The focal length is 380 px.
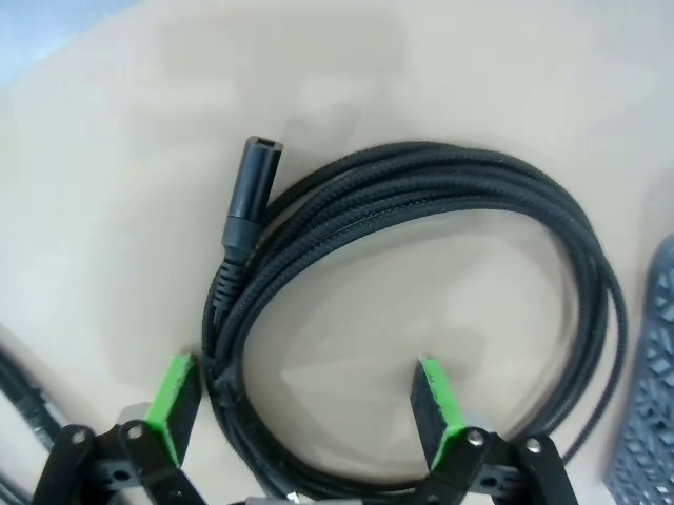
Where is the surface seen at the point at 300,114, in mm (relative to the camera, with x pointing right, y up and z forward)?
(-11, 44, 109)

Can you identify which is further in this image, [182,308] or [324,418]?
[324,418]

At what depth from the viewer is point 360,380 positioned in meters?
0.143

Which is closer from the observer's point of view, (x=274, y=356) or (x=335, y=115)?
(x=335, y=115)

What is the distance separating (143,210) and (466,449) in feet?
0.395

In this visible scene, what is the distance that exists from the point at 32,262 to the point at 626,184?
0.790ft

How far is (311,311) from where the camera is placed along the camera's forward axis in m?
0.131

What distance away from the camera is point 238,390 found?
12.9cm

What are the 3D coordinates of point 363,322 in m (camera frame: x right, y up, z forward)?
(0.009, -0.021, 0.135)

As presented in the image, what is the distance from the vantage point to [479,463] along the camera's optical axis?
83 mm

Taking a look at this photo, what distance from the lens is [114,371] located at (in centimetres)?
13.5

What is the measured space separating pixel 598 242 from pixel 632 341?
0.073 m

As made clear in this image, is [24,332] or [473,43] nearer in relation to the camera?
[473,43]

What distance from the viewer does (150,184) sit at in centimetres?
11.2

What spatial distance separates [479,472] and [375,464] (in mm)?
86

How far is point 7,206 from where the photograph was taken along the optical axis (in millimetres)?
108

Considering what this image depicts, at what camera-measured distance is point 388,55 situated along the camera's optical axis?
0.104 m

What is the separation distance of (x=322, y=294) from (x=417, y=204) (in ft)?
0.145

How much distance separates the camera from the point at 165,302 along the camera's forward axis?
12.6 cm

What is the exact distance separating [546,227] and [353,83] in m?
0.086

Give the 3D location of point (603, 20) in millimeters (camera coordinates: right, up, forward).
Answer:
(103, 94, 100)
